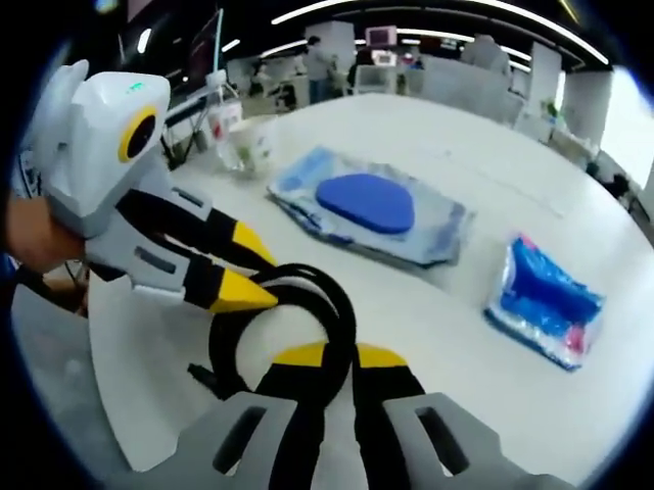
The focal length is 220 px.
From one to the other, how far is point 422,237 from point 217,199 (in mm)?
264

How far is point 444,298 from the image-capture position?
0.484 ft

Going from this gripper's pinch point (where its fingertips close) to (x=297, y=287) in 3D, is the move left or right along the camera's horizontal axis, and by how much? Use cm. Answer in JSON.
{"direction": "left", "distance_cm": 3.9}

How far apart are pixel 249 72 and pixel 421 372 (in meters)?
5.702

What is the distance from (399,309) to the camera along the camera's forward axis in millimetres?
146

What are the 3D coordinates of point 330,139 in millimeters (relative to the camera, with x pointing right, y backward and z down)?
(-11, -373, -207)

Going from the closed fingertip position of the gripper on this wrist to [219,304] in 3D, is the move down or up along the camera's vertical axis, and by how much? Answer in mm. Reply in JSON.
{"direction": "up", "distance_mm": 23}

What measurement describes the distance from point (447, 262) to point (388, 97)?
0.871m

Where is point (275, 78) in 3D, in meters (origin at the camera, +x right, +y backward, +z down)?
(-1.251, -3.282, -3.489)

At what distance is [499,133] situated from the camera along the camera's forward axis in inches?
17.62

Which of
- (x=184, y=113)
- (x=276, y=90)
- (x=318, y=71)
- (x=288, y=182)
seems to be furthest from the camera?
(x=276, y=90)

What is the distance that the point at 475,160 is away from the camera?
30.0 cm

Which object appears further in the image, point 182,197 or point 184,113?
point 184,113

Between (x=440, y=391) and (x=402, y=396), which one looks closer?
(x=402, y=396)

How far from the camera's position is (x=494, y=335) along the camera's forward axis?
120mm

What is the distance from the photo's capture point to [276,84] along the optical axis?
3.183m

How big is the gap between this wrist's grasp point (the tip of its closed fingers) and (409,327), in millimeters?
39

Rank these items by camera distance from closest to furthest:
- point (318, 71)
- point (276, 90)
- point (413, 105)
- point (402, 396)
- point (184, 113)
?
point (402, 396)
point (184, 113)
point (413, 105)
point (318, 71)
point (276, 90)

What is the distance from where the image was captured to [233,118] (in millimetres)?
263

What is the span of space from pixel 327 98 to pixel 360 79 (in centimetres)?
93.7

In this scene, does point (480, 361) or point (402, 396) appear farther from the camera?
point (480, 361)

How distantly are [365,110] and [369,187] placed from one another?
1.507ft

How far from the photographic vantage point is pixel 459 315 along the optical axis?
0.136 meters

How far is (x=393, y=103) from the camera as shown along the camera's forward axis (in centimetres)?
61.8

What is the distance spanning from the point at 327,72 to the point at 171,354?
3596 millimetres

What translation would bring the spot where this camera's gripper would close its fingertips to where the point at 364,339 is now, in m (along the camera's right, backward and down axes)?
(0.007, -0.006, 0.005)

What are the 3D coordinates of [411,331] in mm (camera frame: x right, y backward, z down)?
(51, -134, 56)
